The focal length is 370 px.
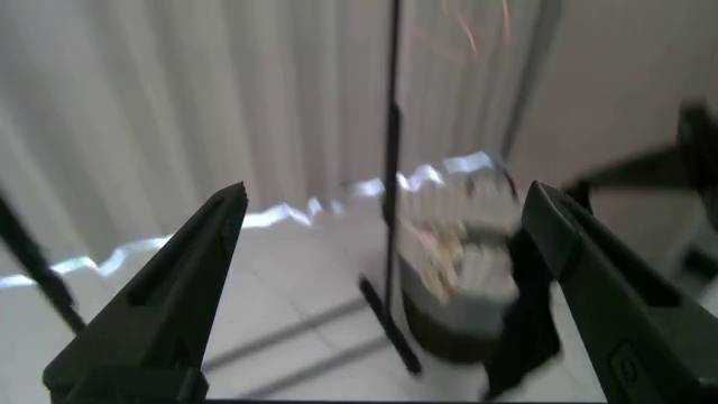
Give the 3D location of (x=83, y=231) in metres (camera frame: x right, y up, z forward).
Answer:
(-1.024, -0.096, 1.334)

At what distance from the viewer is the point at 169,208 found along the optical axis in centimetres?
146.7

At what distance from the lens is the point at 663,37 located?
123.4 cm

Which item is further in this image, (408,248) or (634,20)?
(634,20)

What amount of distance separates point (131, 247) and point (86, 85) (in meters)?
0.66

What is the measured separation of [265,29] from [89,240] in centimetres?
102.4

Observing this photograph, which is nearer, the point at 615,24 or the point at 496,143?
the point at 615,24

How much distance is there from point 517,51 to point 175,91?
166.0 cm

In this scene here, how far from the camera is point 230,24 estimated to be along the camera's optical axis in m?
1.20

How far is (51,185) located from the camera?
122.2 centimetres

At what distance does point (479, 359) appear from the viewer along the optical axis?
3.428ft

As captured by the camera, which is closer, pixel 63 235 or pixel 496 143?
pixel 63 235

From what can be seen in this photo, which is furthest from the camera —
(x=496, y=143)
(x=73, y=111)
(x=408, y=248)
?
(x=496, y=143)

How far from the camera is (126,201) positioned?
138.0 centimetres

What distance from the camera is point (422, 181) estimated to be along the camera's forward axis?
6.470 ft

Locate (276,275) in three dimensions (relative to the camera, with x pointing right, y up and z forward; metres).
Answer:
(-0.318, -0.272, 1.413)

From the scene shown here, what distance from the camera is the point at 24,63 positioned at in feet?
3.39

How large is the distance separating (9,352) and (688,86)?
235.7 cm

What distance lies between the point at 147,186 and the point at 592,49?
5.990 ft

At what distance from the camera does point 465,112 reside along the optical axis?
75.91 inches

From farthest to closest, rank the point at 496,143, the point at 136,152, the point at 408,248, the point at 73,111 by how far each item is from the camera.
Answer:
1. the point at 496,143
2. the point at 136,152
3. the point at 73,111
4. the point at 408,248

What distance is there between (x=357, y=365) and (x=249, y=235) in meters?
0.76

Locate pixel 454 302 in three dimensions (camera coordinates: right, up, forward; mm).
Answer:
(248, -249, 934)
